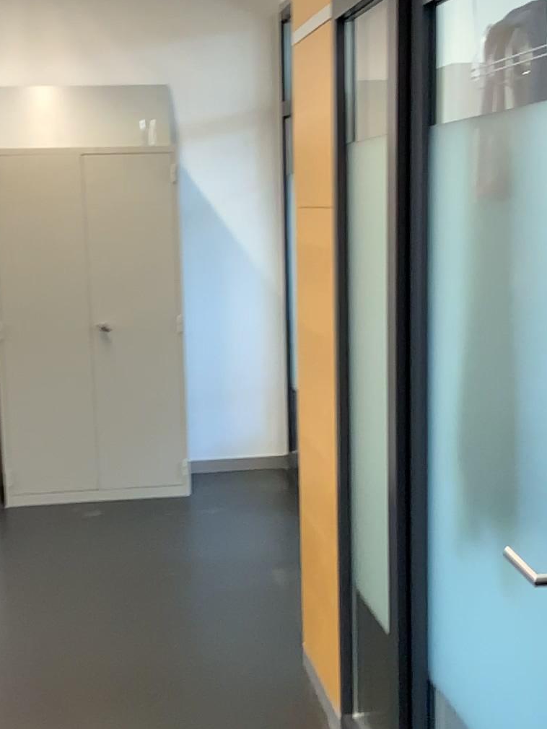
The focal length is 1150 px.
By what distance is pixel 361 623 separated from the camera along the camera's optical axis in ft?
10.3

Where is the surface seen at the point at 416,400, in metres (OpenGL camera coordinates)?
(0.31, -0.08, -2.53)

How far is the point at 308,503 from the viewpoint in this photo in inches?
143

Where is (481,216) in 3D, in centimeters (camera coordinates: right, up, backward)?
(40, 28, -222)

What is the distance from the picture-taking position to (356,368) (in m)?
3.06

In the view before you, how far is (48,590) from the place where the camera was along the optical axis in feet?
15.8

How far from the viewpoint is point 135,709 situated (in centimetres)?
366

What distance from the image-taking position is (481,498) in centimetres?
224

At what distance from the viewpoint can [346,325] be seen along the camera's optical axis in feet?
10.5

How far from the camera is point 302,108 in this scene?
11.0 ft

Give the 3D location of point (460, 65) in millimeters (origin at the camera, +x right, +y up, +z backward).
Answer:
(371, 596, -2326)

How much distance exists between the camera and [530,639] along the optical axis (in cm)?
204
